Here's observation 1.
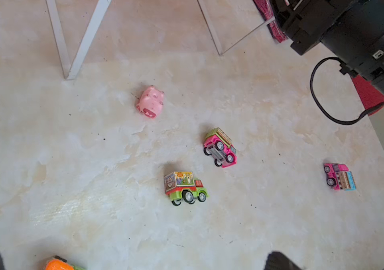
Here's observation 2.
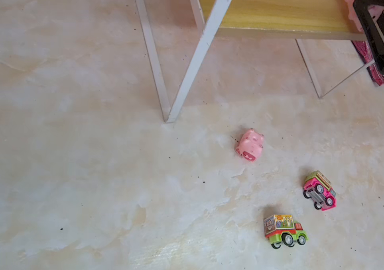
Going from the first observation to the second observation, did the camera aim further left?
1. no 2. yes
2
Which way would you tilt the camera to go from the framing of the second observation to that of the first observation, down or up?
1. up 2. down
2
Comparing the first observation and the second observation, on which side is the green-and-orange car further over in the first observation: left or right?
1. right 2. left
2
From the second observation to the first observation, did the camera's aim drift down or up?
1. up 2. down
2
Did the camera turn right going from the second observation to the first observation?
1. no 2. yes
2
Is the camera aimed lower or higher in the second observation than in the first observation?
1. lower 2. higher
2
